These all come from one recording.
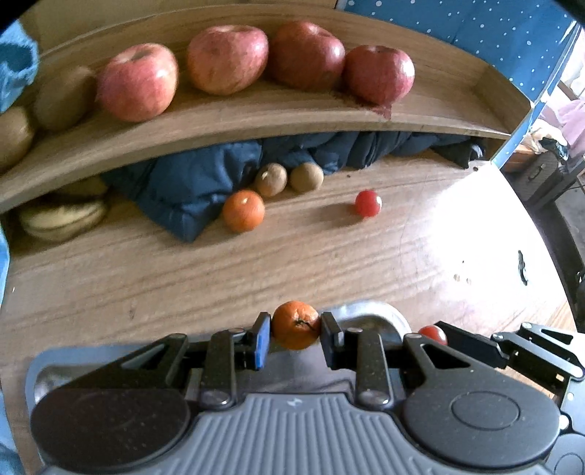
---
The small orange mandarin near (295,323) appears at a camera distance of fourteen centimetres.
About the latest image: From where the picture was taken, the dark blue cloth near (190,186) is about nineteen centimetres away.
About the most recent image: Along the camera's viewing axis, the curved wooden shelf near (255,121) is eighteen centimetres out.
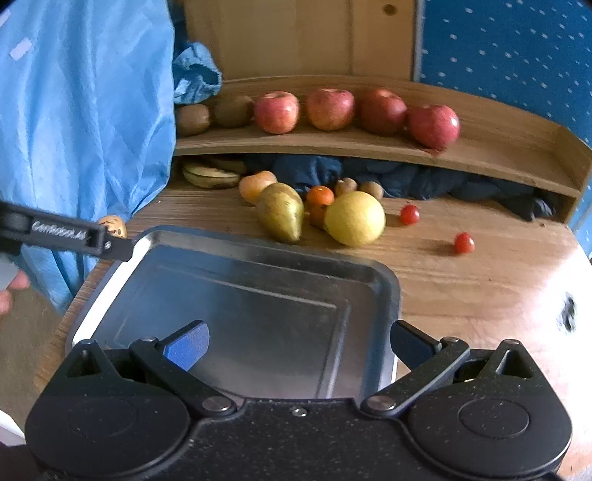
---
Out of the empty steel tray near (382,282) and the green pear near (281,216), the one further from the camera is the green pear.
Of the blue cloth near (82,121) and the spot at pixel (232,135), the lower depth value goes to the blue cloth near (82,121).
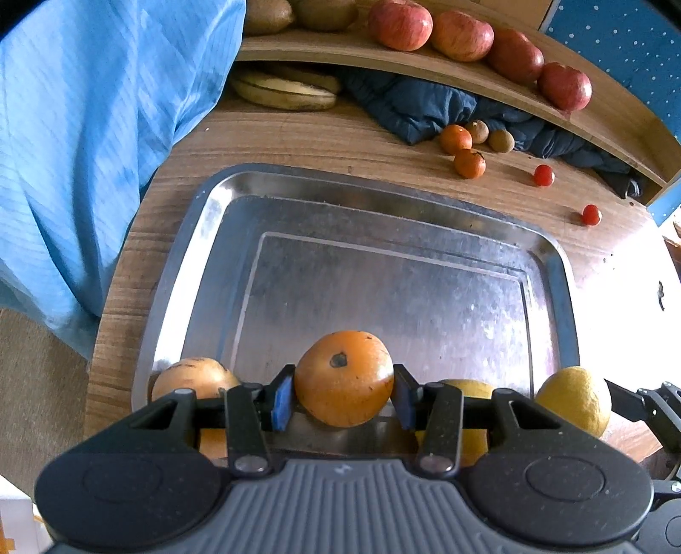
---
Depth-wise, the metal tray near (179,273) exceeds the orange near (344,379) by five centimetres.
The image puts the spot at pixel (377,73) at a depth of twenty-five centimetres.
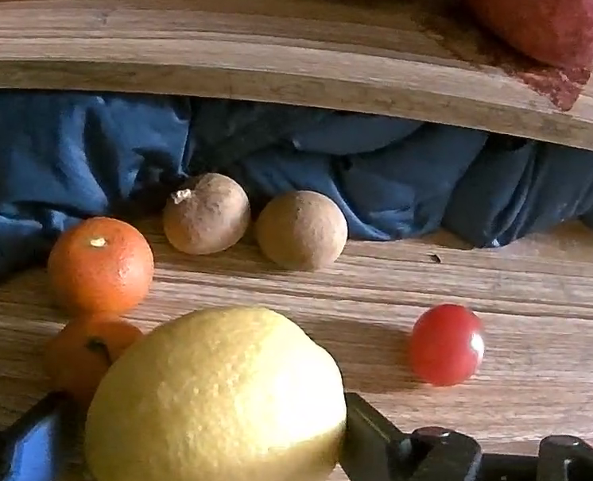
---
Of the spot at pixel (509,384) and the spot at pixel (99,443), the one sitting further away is the spot at pixel (509,384).
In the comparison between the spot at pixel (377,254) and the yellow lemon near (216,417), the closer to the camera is the yellow lemon near (216,417).
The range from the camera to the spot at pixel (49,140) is seventeen centimetres.
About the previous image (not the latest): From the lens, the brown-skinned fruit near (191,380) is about thirteen centimetres away.
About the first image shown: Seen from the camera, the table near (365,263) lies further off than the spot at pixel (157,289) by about four centimetres.
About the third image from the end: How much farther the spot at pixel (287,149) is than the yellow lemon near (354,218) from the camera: eight centimetres.
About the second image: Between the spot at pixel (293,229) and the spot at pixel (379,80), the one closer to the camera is the spot at pixel (293,229).
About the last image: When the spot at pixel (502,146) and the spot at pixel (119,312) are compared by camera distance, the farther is the spot at pixel (502,146).
